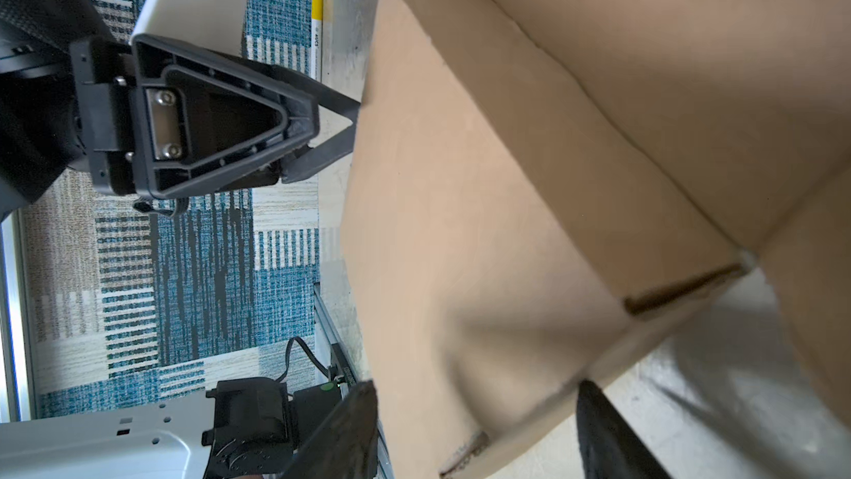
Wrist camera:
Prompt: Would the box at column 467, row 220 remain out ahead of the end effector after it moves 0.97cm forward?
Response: Yep.

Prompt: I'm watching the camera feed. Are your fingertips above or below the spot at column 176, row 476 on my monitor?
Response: Above.

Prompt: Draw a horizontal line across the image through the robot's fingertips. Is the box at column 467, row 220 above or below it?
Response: Above.

